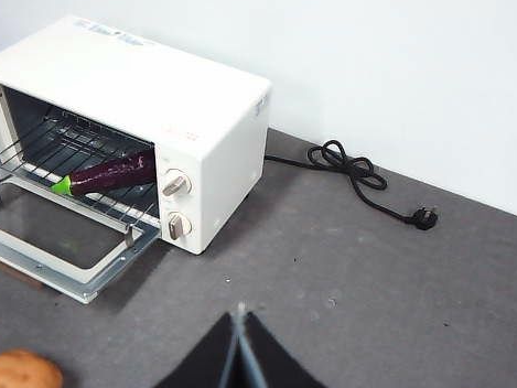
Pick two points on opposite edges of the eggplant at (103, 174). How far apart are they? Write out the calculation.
Physical size ≈ 3.7 cm
Opposite edges: (100, 164), (108, 190)
Apparent size = √((108 - 100)² + (190 - 164)²) = 27 px
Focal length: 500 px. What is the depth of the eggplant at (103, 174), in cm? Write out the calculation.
Distance = focal length · physical size / apparent size = 500 · 3.7 / 27 = 68.5 cm
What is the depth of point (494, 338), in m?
0.678
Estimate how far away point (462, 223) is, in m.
0.836
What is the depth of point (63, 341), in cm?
62.5
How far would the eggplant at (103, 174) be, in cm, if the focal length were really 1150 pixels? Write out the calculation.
Distance = focal length · physical size / apparent size = 1150 · 3.7 / 27 = 157.6 cm
